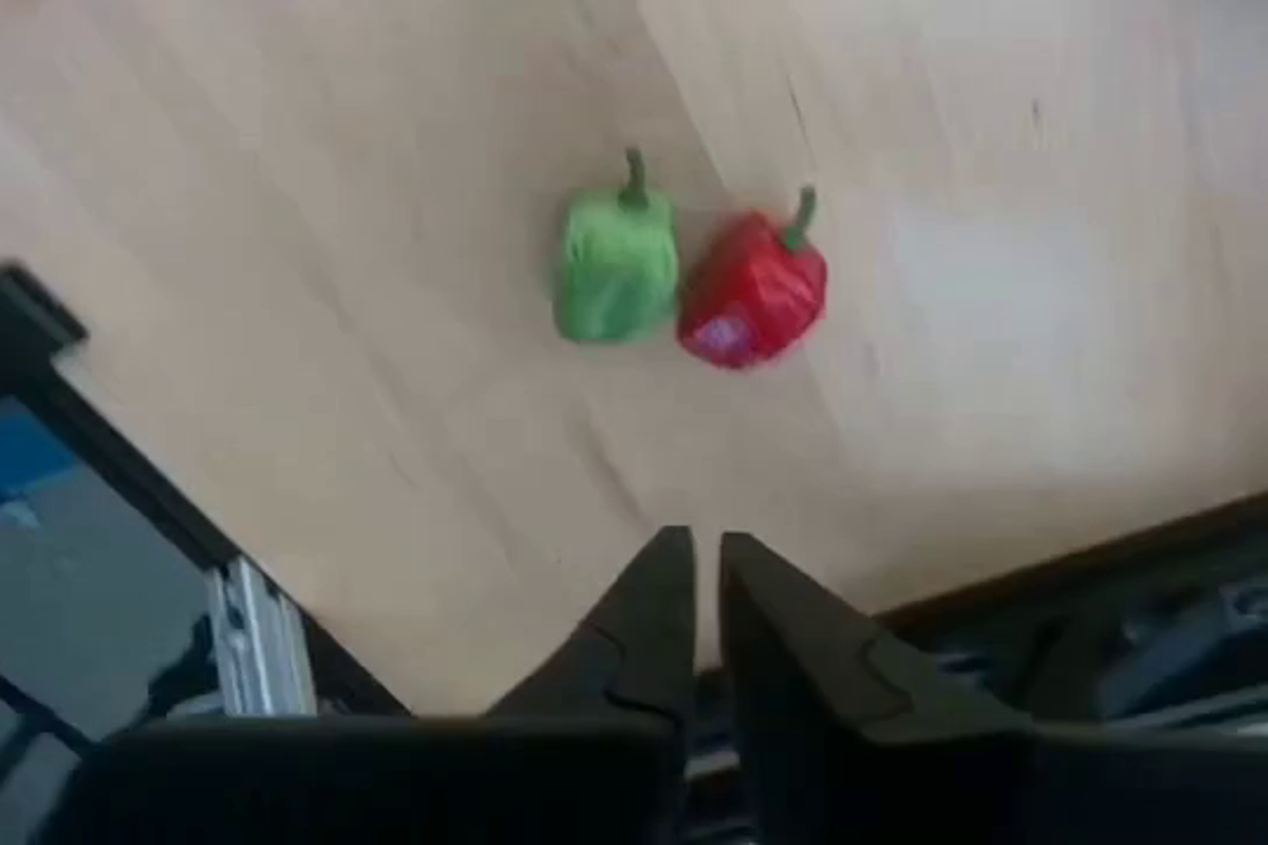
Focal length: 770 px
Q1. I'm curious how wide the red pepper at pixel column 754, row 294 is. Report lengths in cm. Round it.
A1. 4 cm

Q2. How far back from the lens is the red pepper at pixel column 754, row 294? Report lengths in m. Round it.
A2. 0.16 m

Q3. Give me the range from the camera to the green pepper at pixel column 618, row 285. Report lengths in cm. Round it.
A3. 16 cm

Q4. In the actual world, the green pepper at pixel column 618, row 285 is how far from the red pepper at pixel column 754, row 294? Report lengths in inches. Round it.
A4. 1 in

